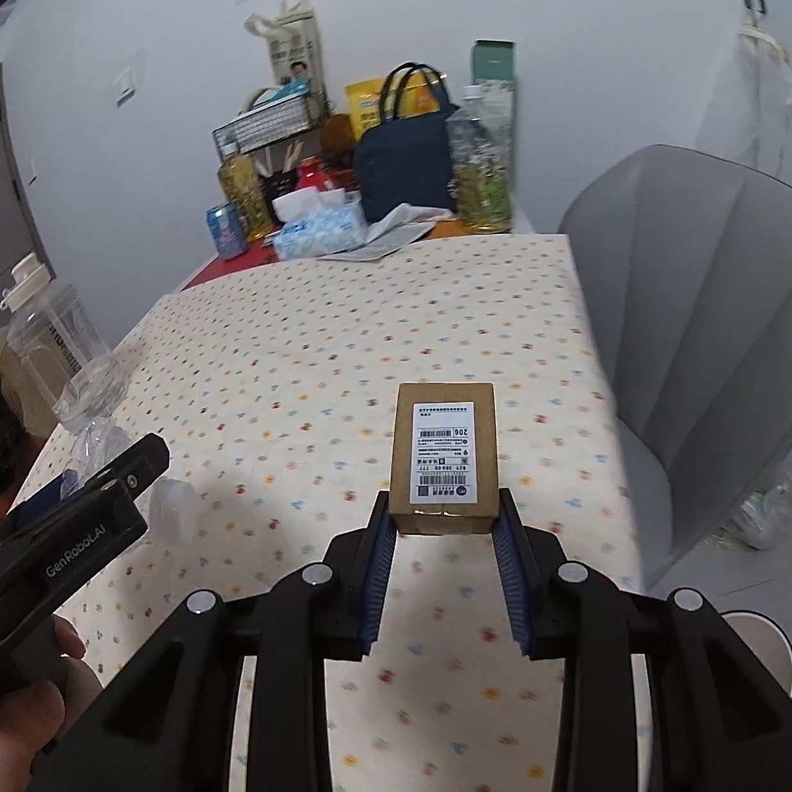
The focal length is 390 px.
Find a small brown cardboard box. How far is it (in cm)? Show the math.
Location: (446, 457)
Opposite edges: (392, 458), (498, 458)
Size in pixels = 498 − 392 = 106 px
Physical size ≈ 3.2 cm
Depth = focal length × physical size ÷ size in pixels = 390 × 3.2 ÷ 106 = 11.8 cm
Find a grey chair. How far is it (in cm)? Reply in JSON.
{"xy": [716, 319], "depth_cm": 42.3}
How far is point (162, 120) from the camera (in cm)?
68.1
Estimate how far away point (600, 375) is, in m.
0.315
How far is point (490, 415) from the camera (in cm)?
12.5
